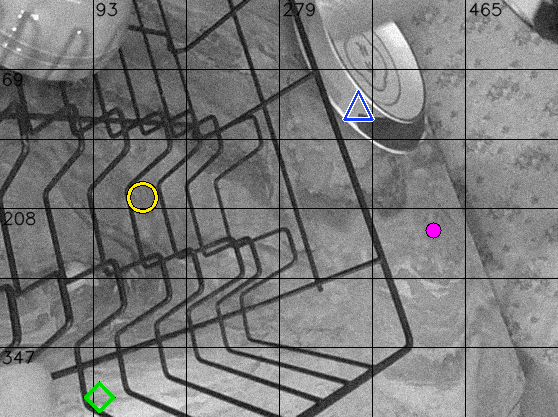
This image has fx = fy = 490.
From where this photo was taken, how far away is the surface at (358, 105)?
22.2 in
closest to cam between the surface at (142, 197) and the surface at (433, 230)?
The surface at (142, 197)
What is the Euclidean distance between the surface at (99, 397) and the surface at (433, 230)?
18.8 in
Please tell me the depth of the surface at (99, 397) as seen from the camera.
11.3 in
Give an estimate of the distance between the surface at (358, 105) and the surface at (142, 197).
11.9 in
